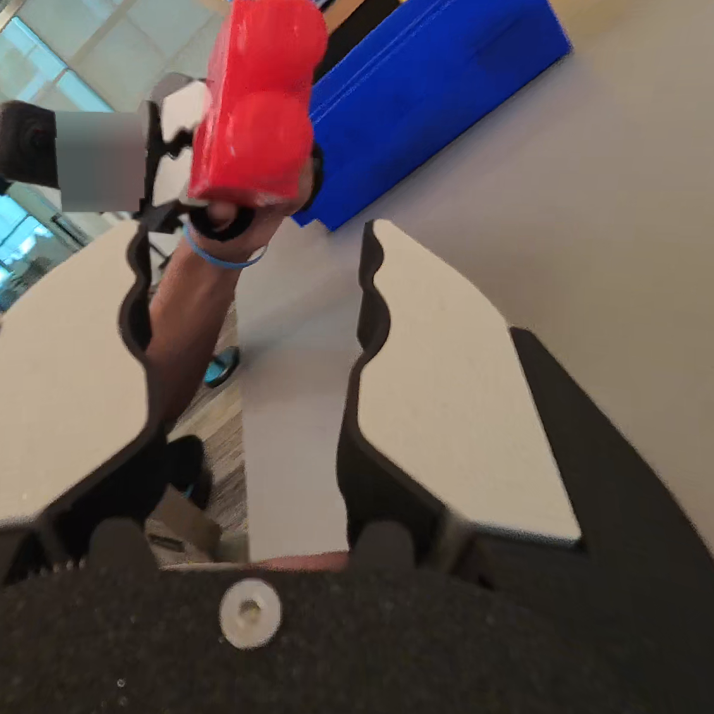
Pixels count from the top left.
Between the spot at pixel 510,442 and the spot at pixel 384,43, the one that comes first in depth is the spot at pixel 510,442.
Between the spot at pixel 272,556 and the spot at pixel 573,352, the one that comes first in depth is the spot at pixel 573,352.
Between the spot at pixel 388,231 and the spot at pixel 113,499, the one that comes first in depth is the spot at pixel 113,499.
The estimated depth of the spot at pixel 504,229 from the camera is 34 centimeters.
Taking depth into account, the spot at pixel 388,231 and the spot at pixel 272,556 are 22 centimeters apart.
A straight line from the spot at pixel 510,442 to the spot at pixel 384,43 would be 63 centimeters long.
